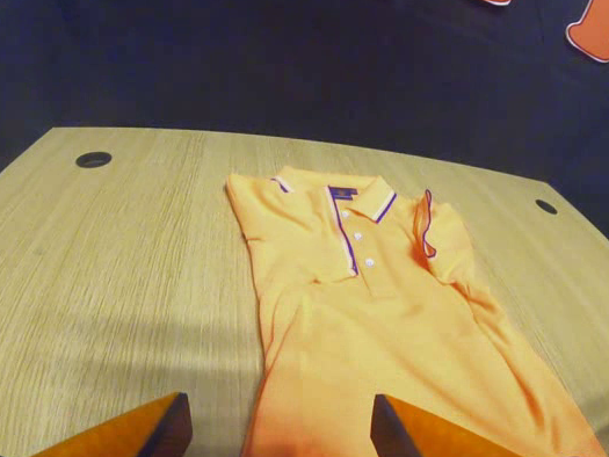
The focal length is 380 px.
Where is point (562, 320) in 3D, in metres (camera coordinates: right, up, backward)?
(0.329, -0.126, -0.374)

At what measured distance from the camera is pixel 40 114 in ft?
1.754

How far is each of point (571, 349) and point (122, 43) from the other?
810 mm

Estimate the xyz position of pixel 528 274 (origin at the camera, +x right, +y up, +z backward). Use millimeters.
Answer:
(312, -67, -445)

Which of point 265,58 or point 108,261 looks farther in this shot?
point 265,58

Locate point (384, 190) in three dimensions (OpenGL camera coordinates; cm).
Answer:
(11.6, 6.3, -52.8)

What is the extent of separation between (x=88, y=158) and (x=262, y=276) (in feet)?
1.215

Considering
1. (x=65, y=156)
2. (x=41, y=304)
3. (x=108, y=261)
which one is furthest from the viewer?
(x=65, y=156)

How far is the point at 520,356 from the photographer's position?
0.992 ft

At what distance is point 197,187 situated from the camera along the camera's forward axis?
1.548 feet

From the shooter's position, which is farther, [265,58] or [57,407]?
[265,58]

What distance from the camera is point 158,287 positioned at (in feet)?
1.046

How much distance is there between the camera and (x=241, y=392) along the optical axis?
9.83 inches

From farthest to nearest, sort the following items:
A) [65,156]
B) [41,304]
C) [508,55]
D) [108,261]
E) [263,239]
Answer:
[508,55] → [65,156] → [263,239] → [108,261] → [41,304]

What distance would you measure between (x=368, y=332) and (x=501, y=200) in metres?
0.481

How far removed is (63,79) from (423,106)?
0.658 m

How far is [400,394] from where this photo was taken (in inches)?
10.36

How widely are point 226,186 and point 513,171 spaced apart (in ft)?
2.143

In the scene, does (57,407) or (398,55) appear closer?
(57,407)

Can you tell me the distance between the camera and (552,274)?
45.7 centimetres

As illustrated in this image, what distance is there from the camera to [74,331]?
256 millimetres

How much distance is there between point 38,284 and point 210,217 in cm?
21.1

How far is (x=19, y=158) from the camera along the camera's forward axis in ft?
1.518
